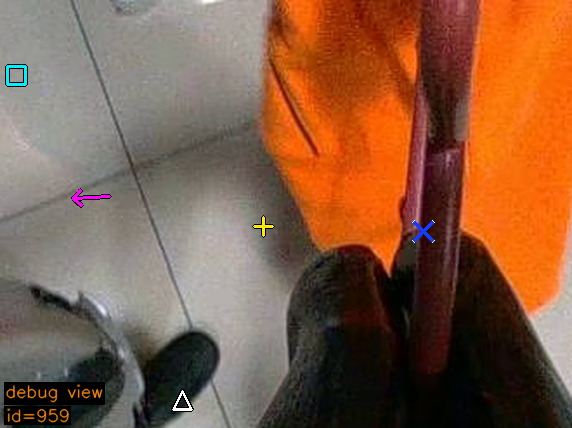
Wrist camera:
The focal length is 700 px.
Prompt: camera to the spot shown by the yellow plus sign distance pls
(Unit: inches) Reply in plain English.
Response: About 33.0 inches.

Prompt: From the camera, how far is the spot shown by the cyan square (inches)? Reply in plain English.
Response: It's 36.9 inches away.

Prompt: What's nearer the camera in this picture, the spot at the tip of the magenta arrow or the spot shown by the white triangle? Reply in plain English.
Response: I'd say the spot shown by the white triangle.

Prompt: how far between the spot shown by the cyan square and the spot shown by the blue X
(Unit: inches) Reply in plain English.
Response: I'd say 37.8 inches.

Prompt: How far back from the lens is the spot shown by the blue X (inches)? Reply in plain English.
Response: I'd estimate 2.6 inches.

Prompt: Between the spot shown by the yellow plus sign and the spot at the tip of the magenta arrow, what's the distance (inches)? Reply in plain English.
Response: They're about 9.3 inches apart.

